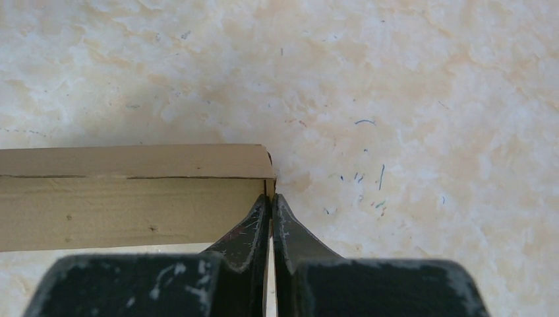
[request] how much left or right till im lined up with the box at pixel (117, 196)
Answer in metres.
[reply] Something like 0.071 meters to the left.
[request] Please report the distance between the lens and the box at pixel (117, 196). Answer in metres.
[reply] The camera is 0.131 meters from the box at pixel (117, 196).
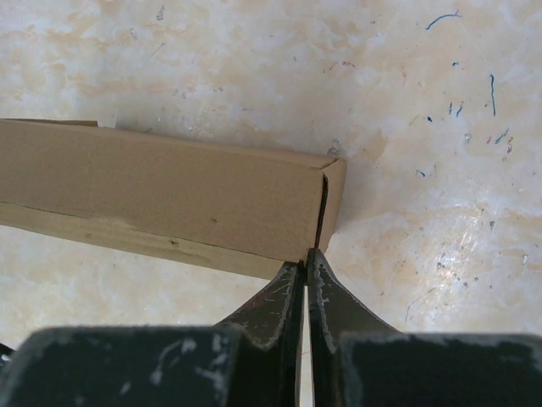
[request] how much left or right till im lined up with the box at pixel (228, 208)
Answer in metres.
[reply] Something like 0.033 meters to the left.
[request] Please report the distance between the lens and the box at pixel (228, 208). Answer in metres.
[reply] The camera is 0.154 meters from the box at pixel (228, 208).
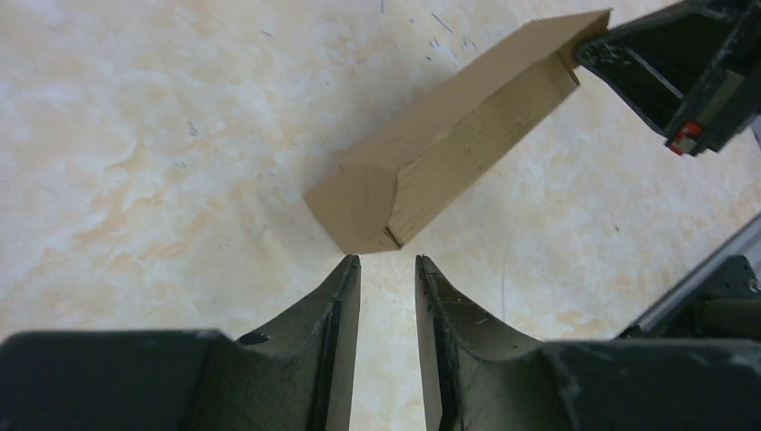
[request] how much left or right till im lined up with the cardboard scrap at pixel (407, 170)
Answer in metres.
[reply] Something like 0.009 meters to the right.
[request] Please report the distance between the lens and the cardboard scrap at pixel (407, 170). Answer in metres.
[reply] The camera is 0.166 meters from the cardboard scrap at pixel (407, 170).
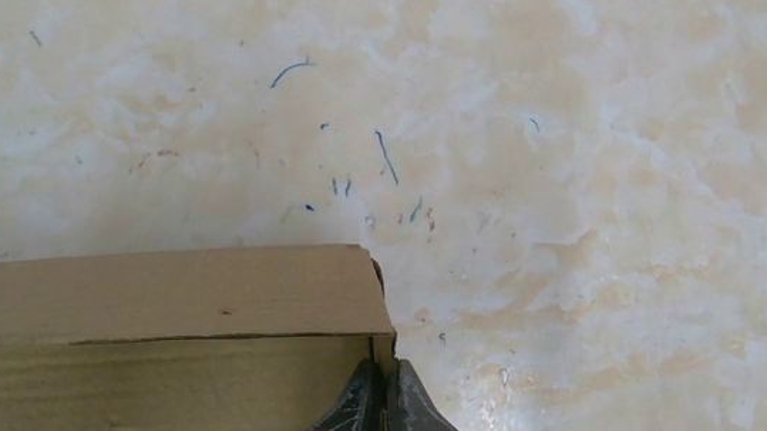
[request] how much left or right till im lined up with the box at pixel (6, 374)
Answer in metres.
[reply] Something like 0.091 meters to the left.
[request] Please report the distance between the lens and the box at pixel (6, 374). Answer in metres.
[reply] The camera is 0.146 meters from the box at pixel (6, 374).
